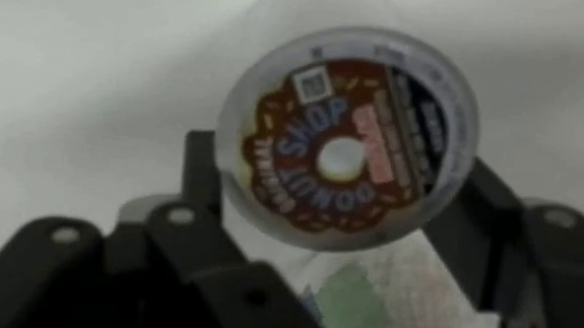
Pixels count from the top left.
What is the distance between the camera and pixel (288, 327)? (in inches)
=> 3.7 in.
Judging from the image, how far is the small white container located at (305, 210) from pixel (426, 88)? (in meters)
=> About 0.033 m.
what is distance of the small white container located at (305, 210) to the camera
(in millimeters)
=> Somewhere near 148 mm.
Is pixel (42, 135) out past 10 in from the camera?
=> Nope
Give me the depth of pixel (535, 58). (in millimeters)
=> Its depth is about 190 mm.
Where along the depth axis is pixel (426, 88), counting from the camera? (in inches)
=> It's roughly 5.4 in from the lens.
